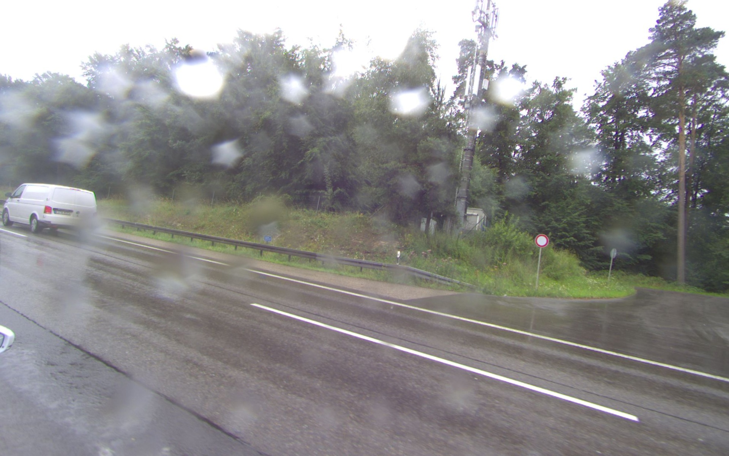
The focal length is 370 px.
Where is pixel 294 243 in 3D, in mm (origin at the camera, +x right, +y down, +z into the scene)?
(-3899, 243, 20501)

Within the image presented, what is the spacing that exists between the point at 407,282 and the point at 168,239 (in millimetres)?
15885

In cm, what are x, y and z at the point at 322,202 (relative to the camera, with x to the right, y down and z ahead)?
(-315, -244, 2675)

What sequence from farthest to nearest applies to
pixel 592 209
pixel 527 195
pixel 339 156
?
pixel 592 209 → pixel 527 195 → pixel 339 156

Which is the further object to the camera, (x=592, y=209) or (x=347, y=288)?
(x=592, y=209)

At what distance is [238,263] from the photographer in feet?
46.1

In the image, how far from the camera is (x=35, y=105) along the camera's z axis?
50580 mm

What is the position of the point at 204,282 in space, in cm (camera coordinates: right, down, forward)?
(-379, 99, 876)

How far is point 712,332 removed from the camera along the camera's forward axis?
1172 cm

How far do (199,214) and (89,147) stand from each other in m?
37.5

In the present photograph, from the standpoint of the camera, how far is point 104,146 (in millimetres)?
44211

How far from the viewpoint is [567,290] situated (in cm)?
1786

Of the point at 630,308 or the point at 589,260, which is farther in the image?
the point at 589,260

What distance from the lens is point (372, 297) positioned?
10.3 metres

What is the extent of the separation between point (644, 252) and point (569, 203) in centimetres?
1879

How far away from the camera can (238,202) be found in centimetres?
2645

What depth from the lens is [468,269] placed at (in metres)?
18.3

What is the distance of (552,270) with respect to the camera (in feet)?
70.6

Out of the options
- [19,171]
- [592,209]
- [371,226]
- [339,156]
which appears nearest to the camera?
[371,226]

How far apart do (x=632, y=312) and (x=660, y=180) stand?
37139mm

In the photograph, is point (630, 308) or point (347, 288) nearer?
point (347, 288)

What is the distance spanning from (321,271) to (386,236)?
177 inches

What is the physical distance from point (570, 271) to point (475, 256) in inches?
355
